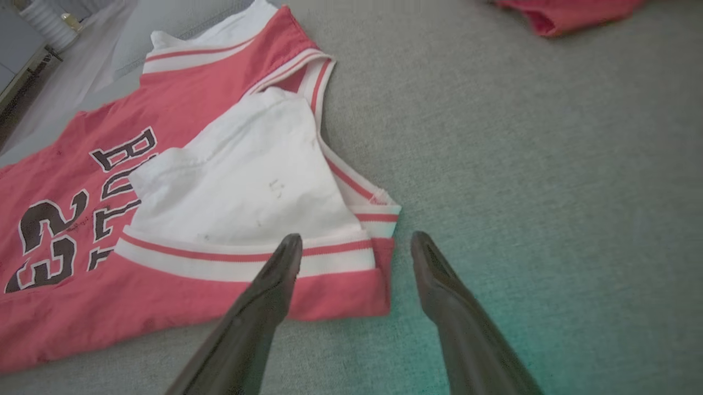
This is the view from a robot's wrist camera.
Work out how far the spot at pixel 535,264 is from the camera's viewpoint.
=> 0.112 metres.
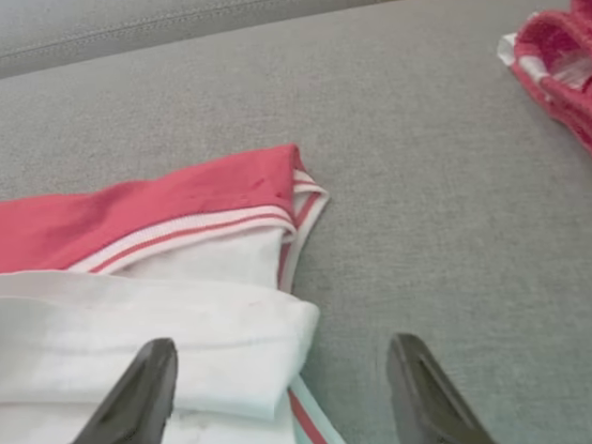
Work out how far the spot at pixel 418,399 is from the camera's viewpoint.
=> 0.087 metres.
